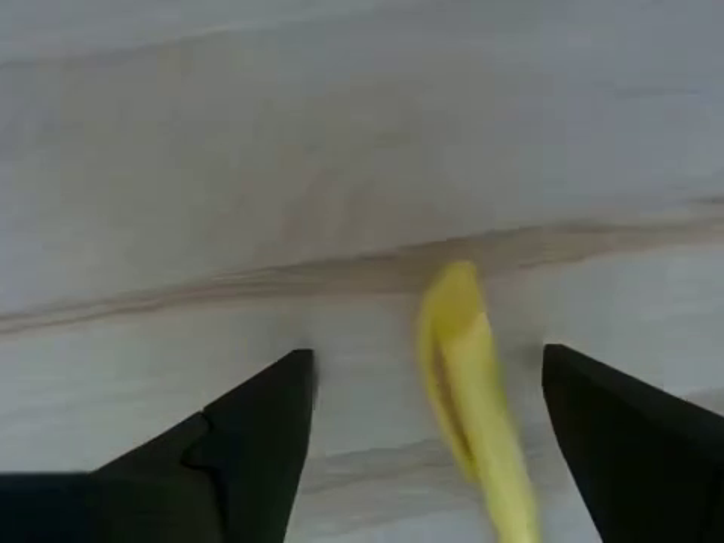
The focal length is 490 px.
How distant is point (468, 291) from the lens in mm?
102

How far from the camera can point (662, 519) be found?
0.067 m

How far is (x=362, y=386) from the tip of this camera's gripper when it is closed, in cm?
1.5

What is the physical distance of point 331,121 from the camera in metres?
0.096

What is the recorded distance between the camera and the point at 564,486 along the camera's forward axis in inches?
4.56

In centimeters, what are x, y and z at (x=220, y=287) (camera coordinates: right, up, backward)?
(-3.0, -0.3, -10.5)

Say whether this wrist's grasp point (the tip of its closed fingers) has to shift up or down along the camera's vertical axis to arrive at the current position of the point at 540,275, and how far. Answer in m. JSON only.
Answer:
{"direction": "up", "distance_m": 0.020}

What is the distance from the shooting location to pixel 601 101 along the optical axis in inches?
3.71

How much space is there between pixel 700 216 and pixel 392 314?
0.222ft

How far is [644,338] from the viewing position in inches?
4.18

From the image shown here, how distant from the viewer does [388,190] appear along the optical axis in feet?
0.325

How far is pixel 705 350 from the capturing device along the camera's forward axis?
4.20 inches

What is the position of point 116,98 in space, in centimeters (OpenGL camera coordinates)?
(-4.7, 3.3, -9.6)

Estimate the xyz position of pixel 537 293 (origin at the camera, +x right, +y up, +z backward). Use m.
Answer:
(0.038, -0.005, -0.104)

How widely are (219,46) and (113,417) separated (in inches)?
3.30

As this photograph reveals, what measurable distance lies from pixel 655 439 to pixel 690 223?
2.12 inches

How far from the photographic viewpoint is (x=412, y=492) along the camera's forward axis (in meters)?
0.117

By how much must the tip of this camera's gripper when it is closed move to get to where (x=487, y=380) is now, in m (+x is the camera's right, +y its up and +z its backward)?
(0.014, -0.003, 0.004)

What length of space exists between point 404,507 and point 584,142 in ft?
0.304

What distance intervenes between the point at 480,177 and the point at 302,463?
6.7cm

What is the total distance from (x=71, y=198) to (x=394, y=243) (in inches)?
2.61

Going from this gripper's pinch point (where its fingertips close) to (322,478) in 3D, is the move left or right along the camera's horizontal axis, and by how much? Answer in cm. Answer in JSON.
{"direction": "left", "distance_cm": 2.3}
